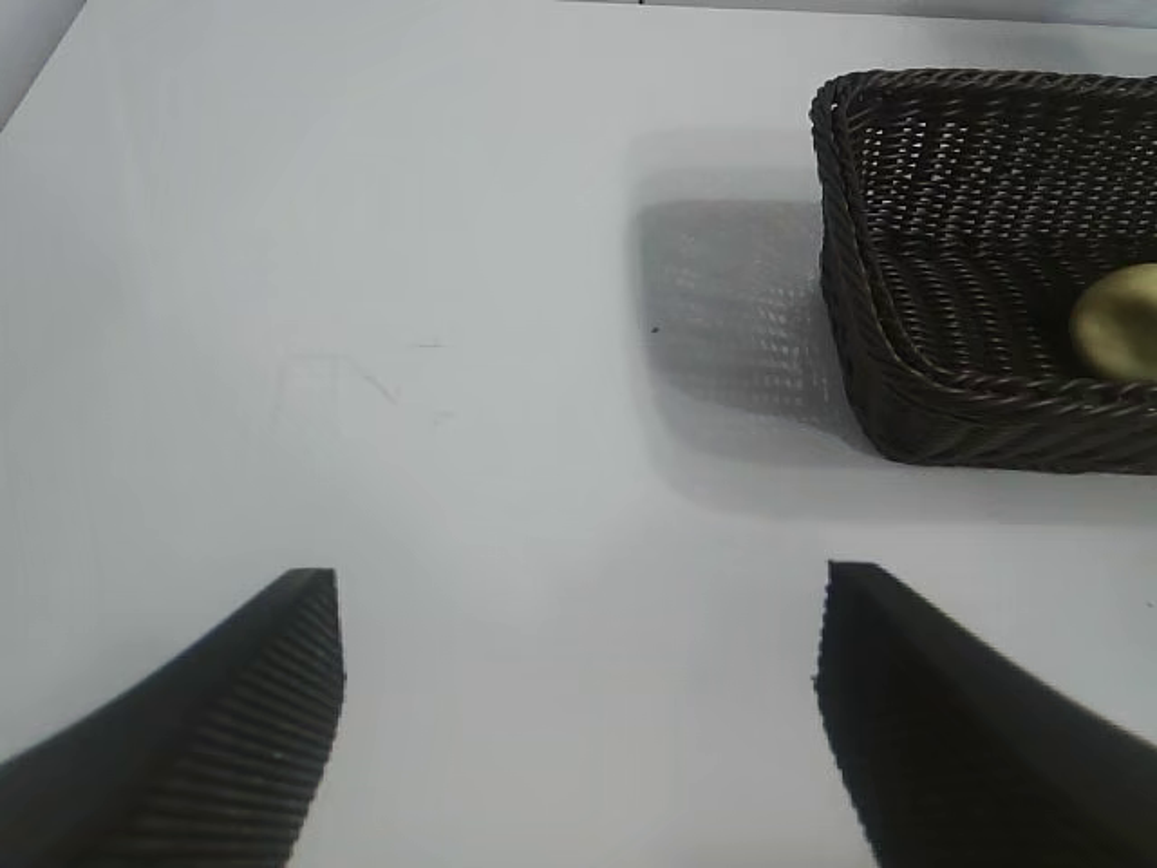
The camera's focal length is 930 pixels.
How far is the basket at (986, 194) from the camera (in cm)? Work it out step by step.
True size ≈ 18.7 cm
Opposite edges: (984, 71), (984, 465)
Size in pixels = 465 - 71 = 394 px
Distance = focal length × true size / size in pixels = 930 × 18.7 / 394 = 44.1 cm
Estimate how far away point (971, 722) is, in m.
0.087
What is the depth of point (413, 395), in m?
0.438
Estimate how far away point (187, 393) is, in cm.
43.0
